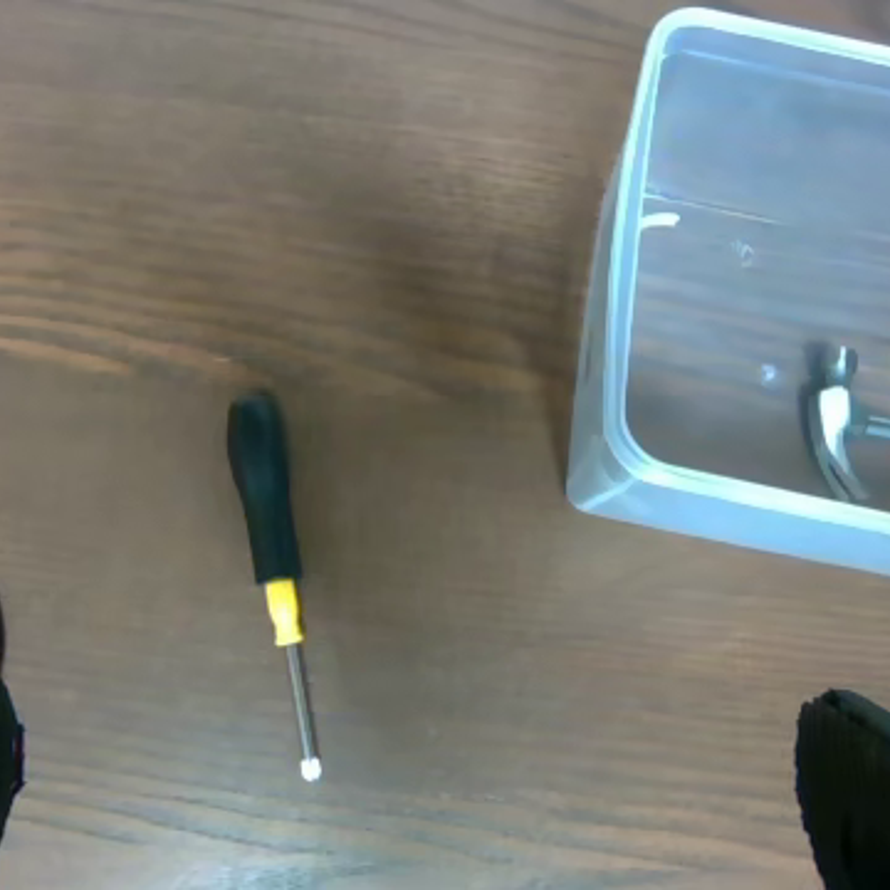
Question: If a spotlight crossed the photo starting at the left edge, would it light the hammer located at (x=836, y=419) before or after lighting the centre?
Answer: after

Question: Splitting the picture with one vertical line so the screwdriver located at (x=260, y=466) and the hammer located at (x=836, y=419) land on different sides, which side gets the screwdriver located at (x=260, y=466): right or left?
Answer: left

